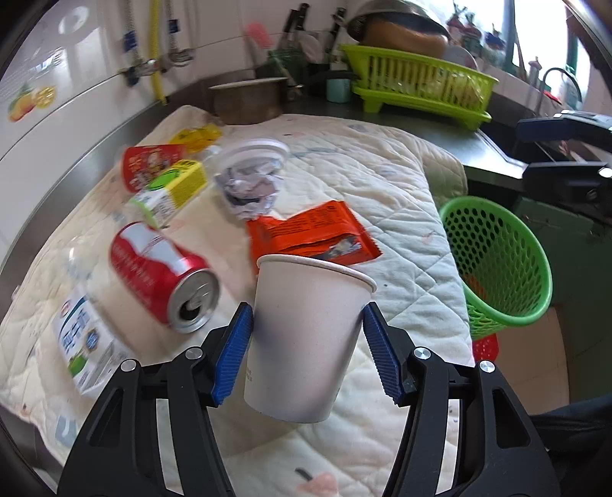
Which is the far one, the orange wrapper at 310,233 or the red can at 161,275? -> The orange wrapper
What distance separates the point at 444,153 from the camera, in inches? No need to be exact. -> 14 inches
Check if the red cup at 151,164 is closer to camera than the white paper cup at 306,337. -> No
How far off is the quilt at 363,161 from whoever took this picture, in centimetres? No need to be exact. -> 33 centimetres
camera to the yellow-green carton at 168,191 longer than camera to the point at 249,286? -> Yes
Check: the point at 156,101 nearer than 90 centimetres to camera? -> Yes
